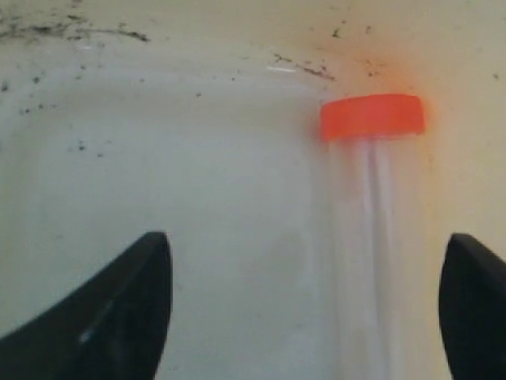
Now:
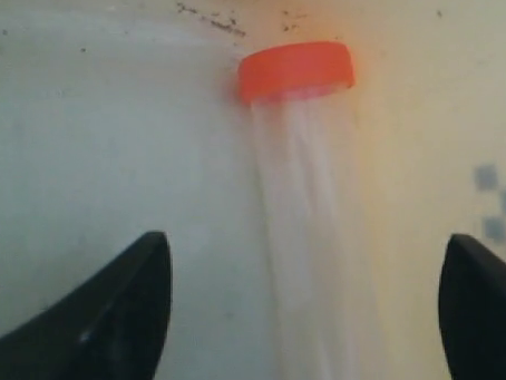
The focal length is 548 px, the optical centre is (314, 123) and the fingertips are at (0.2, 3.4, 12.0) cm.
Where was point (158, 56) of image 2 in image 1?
[260, 99]
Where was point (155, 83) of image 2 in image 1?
[254, 121]
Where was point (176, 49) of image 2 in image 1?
[275, 94]
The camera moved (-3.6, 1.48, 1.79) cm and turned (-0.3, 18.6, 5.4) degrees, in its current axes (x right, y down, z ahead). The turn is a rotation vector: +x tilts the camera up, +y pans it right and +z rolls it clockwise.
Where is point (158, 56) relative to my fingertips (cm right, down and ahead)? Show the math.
Same point in image 1: (260, 99)
Lens distortion: small
Corrected for the turn = (260, 99) rotated by (0.3, -18.6, -5.4) degrees = (65, 108)
Shift in x = 65 - 158 = -93 px
Pixels from centre = 65 - 314 = -249 px
Depth = (focal length * move right - pixels from centre * move ahead) / shift = (548 * (-3.6) - (-249) * 1.79) / (-93) = (-1972.8 - (-445.71)) / (-93) = -1527.09 / (-93) = 16.4 cm
Right of the camera = (x - centre x) * depth / focal length = (158 - 314) * 16.4 / 548 = -4.7 cm
Down from the camera = (y - centre y) * depth / focal length = (56 - 123) * 16.4 / 548 = -2.0 cm
From the fingertips = (right, down, depth) - fingertips = (-4.7, -2.0, 16.4) - (0.2, 3.4, 12.0) = (-4.9, -5.4, 4.4) cm
Would closing now pinch that exact spot? no
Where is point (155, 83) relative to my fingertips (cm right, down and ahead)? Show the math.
Same point in image 1: (254, 121)
Lens distortion: small
Corrected for the turn = (254, 121) rotated by (0.3, -18.6, -5.4) degrees = (60, 133)
Shift in x = 60 - 155 = -95 px
Pixels from centre = 60 - 314 = -254 px
Depth = (focal length * move right - pixels from centre * move ahead) / shift = (548 * (-3.6) - (-254) * 1.79) / (-95) = (-1972.8 - (-454.66)) / (-95) = -1518.14 / (-95) = 16.0 cm
Right of the camera = (x - centre x) * depth / focal length = (155 - 314) * 16.0 / 548 = -4.6 cm
Down from the camera = (y - centre y) * depth / focal length = (83 - 123) * 16.0 / 548 = -1.2 cm
From the fingertips = (right, down, depth) - fingertips = (-4.6, -1.2, 16.0) - (0.2, 3.4, 12.0) = (-4.8, -4.6, 4.0) cm
Would closing now pinch that exact spot? no
